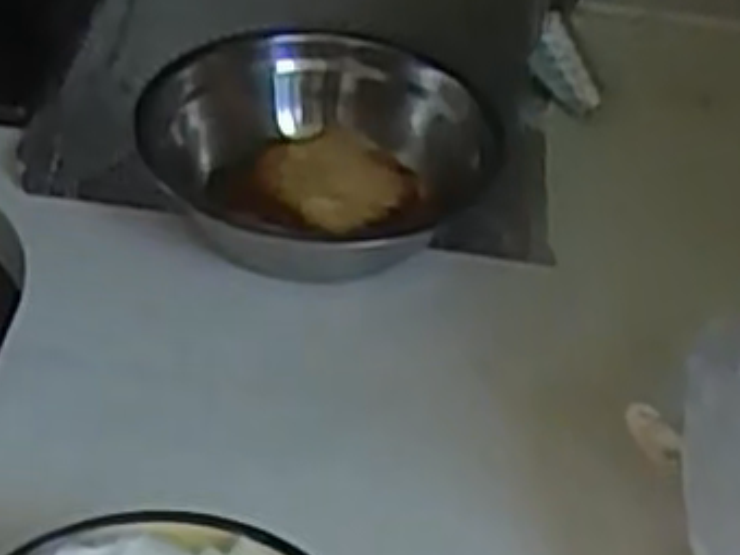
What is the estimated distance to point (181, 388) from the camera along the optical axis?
0.73m

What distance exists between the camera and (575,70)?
0.96 metres

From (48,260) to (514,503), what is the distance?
0.32m

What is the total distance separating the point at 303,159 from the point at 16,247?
0.18m

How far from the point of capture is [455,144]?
0.84 metres

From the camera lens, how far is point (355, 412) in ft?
2.44

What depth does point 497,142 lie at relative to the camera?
808mm

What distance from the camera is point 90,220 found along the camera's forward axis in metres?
0.85

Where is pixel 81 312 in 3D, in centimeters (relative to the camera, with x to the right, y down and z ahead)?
(-16.4, 2.0, 78.9)

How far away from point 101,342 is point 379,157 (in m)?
0.23

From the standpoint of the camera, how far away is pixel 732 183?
0.97m

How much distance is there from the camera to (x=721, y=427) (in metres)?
0.58

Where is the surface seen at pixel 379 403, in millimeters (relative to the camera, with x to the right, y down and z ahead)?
(5, 69, 754)

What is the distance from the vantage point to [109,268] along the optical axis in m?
0.81

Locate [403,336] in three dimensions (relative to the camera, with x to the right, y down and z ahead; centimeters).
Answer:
(1.9, 3.4, 79.5)

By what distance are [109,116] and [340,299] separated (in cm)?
25.5
